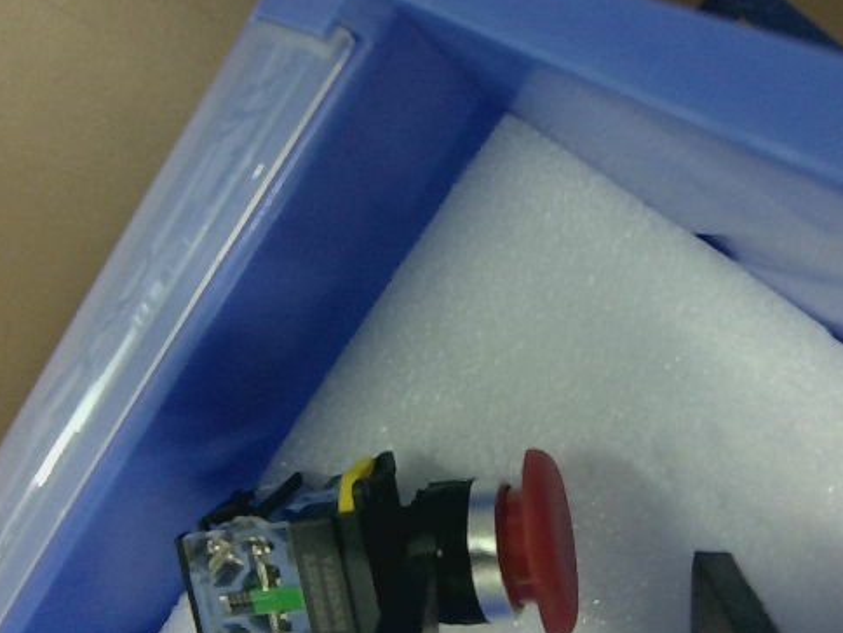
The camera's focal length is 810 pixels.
What planar nudge makes the fingers point straight at the red-capped button in cm?
Answer:
Slide 0.6cm to the left and 1.7cm up.
Report fingertip-to-white foam sheet at [554, 319] range. In cm, please.
Answer:
I'd put it at 6.1cm.
